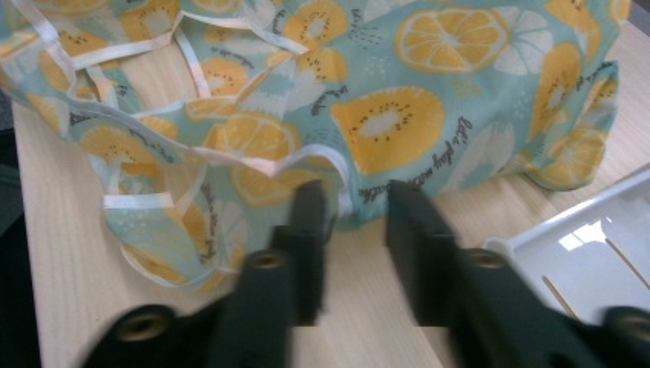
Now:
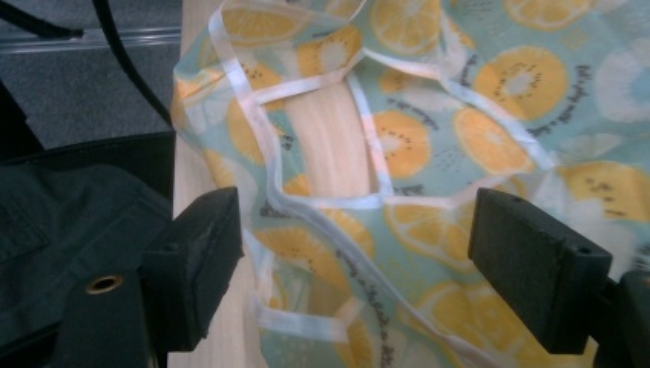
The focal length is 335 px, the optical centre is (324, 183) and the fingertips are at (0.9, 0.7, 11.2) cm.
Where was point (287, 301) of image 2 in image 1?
[128, 193]
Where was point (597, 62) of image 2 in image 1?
[363, 5]
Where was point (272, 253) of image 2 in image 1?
[103, 160]
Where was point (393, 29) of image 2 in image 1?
out of view
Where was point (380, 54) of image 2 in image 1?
[199, 15]
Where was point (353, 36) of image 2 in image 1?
[173, 4]
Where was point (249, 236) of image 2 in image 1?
[84, 155]
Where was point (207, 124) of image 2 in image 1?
[24, 74]
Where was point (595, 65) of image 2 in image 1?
[362, 8]
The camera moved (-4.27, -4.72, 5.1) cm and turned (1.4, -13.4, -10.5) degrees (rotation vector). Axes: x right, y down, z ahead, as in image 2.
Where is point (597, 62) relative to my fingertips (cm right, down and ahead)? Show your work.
Same point in image 1: (363, 5)
Lens distortion: small
Corrected for the turn = (363, 5) rotated by (-1.4, 13.4, 10.5) degrees = (479, 22)
Disparity in x = 479 - 597 = -118 px
Pixels from centre = 479 - 324 = 155 px
Depth = (focal length * move right - pixels from centre * move ahead) / disparity = (335 * (-4.27) - 155 * 5.1) / (-118) = (-1430.45 - 790.5) / (-118) = -2220.95 / (-118) = 18.8 cm
Right of the camera: about 15.5 cm
Down from the camera: about -6.9 cm
Offset = (right, down, depth) - fingertips = (15.5, -6.9, 18.8) - (0.9, 0.7, 11.2) = (14.6, -7.6, 7.6) cm
Is that point where the fingertips would close? no
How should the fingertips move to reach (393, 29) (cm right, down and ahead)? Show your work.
Same point in image 1: out of view, so can't triangulate
Estimated depth: about 19.2 cm
Right of the camera = (x - centre x) * depth / focal length = (393 - 324) * 19.2 / 335 = 4.0 cm
Down from the camera = (y - centre y) * depth / focal length = (29 - 183) * 19.2 / 335 = -8.8 cm
Offset = (right, down, depth) - fingertips = (4.0, -8.8, 19.2) - (0.9, 0.7, 11.2) = (3.1, -9.5, 8.0) cm
Is that point where the fingertips would close? no
